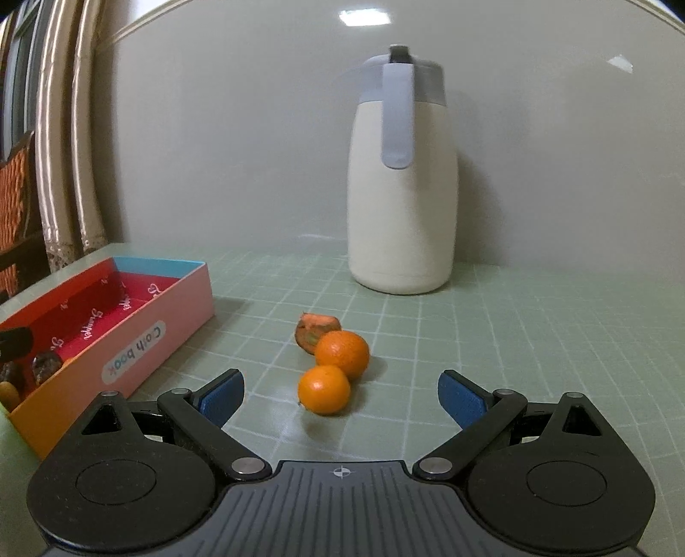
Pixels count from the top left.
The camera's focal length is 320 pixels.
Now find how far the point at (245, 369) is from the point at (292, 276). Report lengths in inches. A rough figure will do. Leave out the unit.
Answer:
7
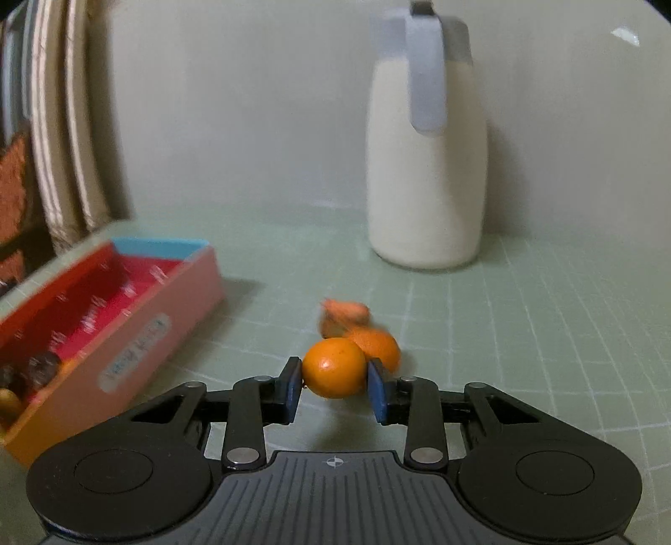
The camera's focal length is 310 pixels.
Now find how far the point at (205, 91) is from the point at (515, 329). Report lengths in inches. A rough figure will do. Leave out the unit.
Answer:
22
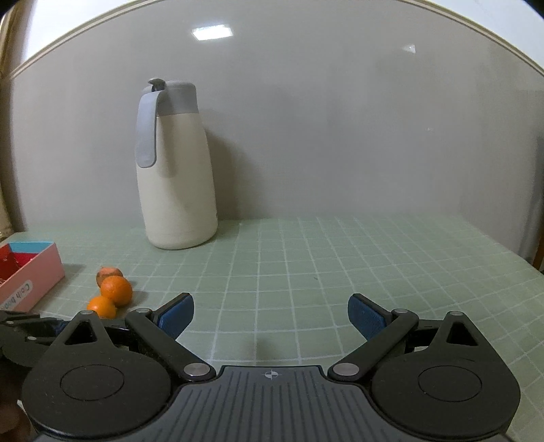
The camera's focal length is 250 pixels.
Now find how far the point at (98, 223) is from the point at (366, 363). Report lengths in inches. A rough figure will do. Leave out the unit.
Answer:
26
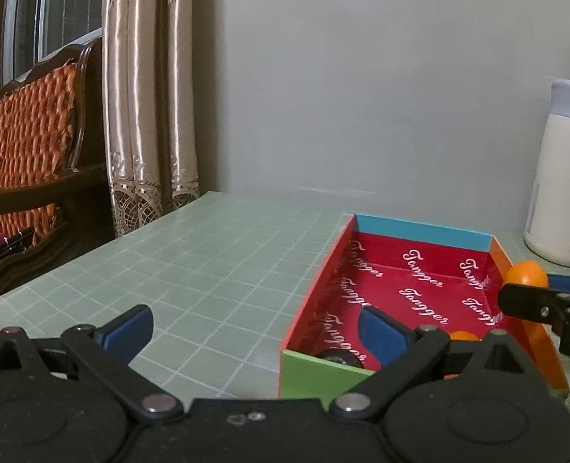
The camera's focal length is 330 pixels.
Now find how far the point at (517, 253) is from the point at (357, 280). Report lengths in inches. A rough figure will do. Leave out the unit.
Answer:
11
